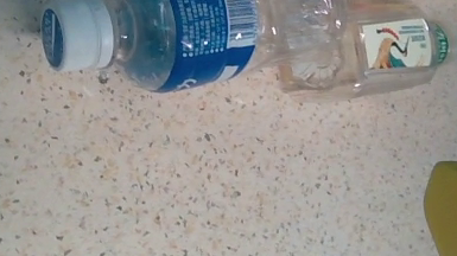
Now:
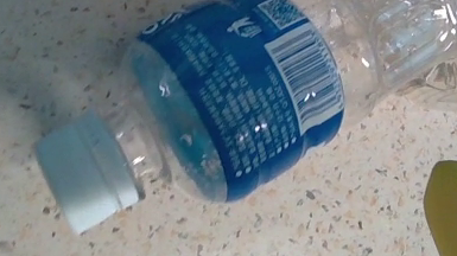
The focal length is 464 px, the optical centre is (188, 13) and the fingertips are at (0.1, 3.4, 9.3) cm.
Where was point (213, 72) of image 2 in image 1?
out of view
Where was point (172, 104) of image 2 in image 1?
[152, 0]
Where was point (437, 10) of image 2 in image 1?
[323, 10]
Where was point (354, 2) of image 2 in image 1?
out of view
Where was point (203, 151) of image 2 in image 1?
[163, 37]
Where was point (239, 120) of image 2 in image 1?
[195, 18]
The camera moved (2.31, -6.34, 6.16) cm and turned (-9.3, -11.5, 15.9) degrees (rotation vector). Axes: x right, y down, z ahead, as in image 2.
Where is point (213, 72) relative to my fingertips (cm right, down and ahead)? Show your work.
Same point in image 1: out of view, so can't triangulate
Depth: about 12.7 cm
Right of the camera = (x - centre x) * depth / focal length = (213 - 188) * 12.7 / 464 = 0.7 cm
Down from the camera = (y - centre y) * depth / focal length = (72 - 13) * 12.7 / 464 = 1.6 cm
Offset = (right, down, depth) - fingertips = (0.7, 1.6, 12.7) - (0.1, 3.4, 9.3) = (0.6, -1.8, 3.4) cm
Between the fingers? no
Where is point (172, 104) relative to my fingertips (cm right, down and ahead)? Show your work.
Same point in image 1: (152, 0)
Lens distortion: small
With the camera's turn undone = (152, 0) rotated by (9.3, 11.5, -15.9) degrees = (232, -78)
Disparity in y = -78 - 104 = -182 px
Pixels from centre = -78 - 13 = -91 px
Depth = (focal length * move down - pixels from centre * move ahead) / disparity = (464 * (-6.34) - (-91) * 6.16) / (-182) = (-2941.76 - (-560.56)) / (-182) = -2381.2 / (-182) = 13.1 cm
Right of the camera = (x - centre x) * depth / focal length = (172 - 188) * 13.1 / 464 = -0.5 cm
Down from the camera = (y - centre y) * depth / focal length = (104 - 13) * 13.1 / 464 = 2.6 cm
Offset = (right, down, depth) - fingertips = (-0.5, 2.6, 13.1) - (0.1, 3.4, 9.3) = (-0.6, -0.8, 3.8) cm
Between the fingers? no
